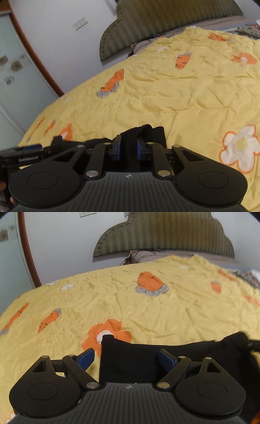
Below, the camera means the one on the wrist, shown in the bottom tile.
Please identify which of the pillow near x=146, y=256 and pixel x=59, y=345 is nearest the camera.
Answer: Pixel x=59, y=345.
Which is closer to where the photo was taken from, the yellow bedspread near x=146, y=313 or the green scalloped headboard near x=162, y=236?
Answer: The yellow bedspread.
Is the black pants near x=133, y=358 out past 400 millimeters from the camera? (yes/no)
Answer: No.
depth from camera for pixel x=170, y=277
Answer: 420 millimeters.
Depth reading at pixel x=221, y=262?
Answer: 869 millimeters.
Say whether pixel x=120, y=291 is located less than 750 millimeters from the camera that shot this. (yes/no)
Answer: Yes.
